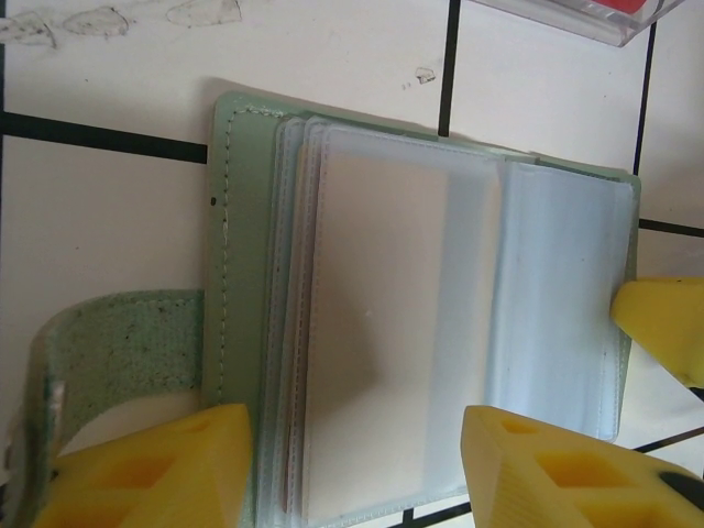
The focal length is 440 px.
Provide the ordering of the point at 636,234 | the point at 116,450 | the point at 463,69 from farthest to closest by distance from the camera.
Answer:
the point at 636,234
the point at 463,69
the point at 116,450

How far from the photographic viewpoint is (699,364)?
0.125 metres

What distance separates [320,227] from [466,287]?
0.047 m

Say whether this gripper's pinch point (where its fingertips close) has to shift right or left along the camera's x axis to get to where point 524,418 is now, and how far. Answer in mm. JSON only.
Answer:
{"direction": "right", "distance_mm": 32}

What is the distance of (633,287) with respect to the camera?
5.97 inches

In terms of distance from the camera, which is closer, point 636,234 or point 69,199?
point 69,199

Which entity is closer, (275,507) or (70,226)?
(70,226)

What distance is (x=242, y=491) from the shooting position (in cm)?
9.1

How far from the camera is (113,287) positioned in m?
0.085

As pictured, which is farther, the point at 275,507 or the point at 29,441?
the point at 275,507

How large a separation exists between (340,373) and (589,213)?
0.342 ft

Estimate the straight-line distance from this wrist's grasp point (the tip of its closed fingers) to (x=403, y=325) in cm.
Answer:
2.9

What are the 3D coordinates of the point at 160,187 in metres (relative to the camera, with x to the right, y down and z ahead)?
(-0.038, -0.016, 0.088)

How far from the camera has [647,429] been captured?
195mm

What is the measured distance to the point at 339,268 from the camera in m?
0.102

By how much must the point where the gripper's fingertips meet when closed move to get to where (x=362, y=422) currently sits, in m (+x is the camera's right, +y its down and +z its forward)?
(0.002, 0.005, 0.016)

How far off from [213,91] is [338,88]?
0.030 metres

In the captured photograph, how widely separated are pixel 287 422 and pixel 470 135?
93mm

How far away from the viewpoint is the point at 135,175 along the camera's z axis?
0.085 m

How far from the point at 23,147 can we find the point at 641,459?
11.6 centimetres

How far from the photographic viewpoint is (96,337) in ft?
0.273

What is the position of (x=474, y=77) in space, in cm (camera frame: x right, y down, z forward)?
(3.6, -5.5, 12.5)

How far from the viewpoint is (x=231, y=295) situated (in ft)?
0.310

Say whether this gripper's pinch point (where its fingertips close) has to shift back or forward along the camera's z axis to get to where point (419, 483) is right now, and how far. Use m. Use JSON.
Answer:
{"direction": "forward", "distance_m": 0.027}

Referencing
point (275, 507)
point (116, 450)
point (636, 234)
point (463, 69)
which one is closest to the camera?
point (116, 450)

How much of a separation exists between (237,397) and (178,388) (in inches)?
0.49

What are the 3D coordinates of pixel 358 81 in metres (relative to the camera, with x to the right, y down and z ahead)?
(0.002, -0.046, 0.107)
